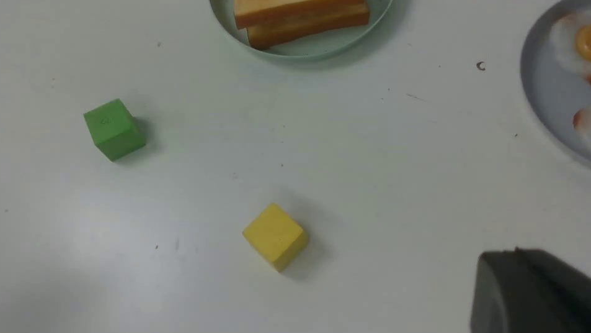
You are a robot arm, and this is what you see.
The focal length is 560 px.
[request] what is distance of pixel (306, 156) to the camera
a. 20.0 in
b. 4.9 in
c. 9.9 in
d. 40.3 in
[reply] a
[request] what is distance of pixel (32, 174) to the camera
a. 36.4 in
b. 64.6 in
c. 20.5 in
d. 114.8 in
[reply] c
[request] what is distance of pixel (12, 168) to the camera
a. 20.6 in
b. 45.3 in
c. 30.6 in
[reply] a
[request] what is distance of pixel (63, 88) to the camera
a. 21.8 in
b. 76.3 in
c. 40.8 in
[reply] a
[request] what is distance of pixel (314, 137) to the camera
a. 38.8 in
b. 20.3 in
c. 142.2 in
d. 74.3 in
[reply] b
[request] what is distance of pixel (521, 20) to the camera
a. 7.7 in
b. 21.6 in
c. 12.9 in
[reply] b
